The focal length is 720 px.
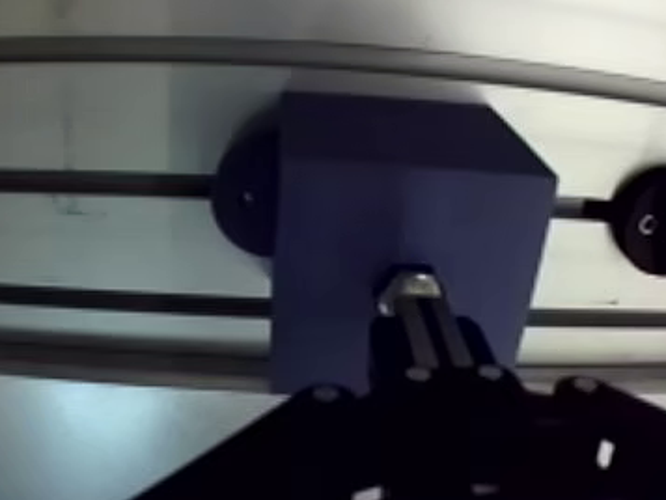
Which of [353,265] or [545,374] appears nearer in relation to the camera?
[353,265]

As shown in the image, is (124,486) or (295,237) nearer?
(295,237)

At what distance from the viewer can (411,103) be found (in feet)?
0.782

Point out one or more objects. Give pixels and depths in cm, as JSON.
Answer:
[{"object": "blue-grey block", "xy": [394, 198], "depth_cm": 18.6}, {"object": "slotted table", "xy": [68, 103], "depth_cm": 23.6}]

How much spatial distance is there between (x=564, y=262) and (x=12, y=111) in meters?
0.220

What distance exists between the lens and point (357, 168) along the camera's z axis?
18.2 cm

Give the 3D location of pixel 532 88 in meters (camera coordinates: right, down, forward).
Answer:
(0.072, -0.058, 0.246)

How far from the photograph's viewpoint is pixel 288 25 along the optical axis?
0.757 ft

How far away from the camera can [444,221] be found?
0.190 metres

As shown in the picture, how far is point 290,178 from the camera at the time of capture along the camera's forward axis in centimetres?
18.2

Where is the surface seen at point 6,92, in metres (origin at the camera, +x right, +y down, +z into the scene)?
(-0.116, -0.057, 0.232)

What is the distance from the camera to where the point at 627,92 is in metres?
0.255

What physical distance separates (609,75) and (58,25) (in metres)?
0.200

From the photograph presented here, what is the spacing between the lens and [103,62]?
232 millimetres

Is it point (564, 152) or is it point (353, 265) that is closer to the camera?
point (353, 265)

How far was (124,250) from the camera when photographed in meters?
0.264

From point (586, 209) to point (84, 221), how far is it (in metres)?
0.196

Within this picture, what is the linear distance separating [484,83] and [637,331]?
137mm
